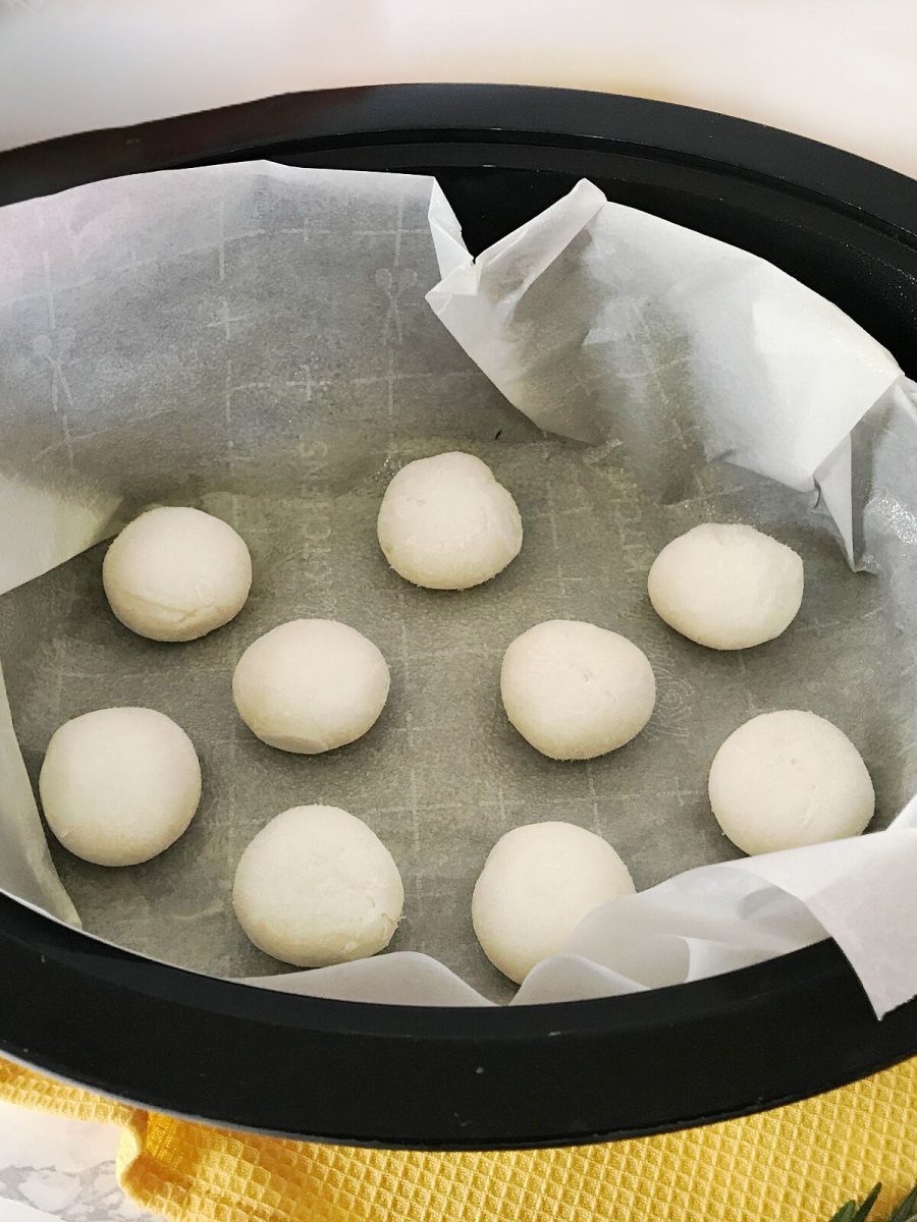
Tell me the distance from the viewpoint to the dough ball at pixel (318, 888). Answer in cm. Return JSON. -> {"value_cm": 58.2}
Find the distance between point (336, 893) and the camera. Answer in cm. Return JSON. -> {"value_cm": 58.1}
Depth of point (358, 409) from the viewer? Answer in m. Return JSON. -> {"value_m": 0.669}
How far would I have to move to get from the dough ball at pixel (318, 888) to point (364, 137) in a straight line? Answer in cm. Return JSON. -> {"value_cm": 24.3}
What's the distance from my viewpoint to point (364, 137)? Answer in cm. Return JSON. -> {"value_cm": 63.6}
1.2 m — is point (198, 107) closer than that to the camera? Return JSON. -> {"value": true}
